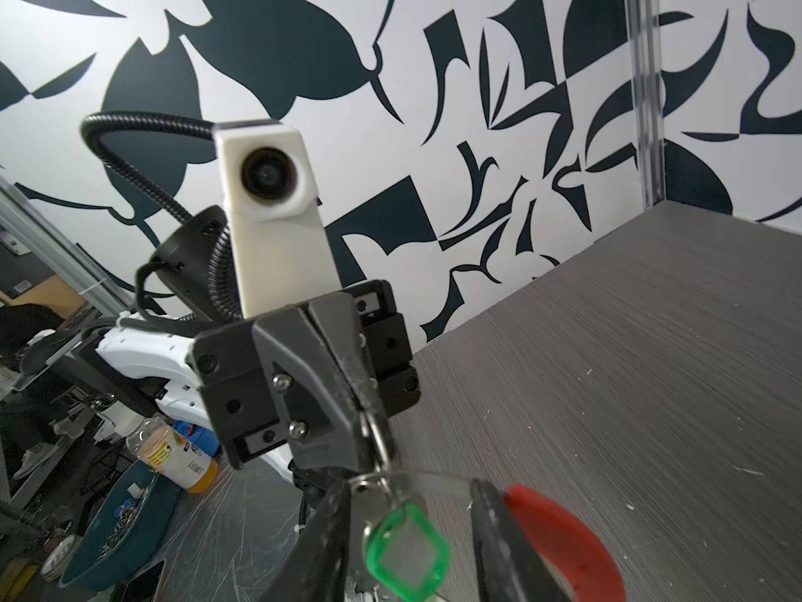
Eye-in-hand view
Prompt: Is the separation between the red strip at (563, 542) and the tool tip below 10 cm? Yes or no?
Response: yes

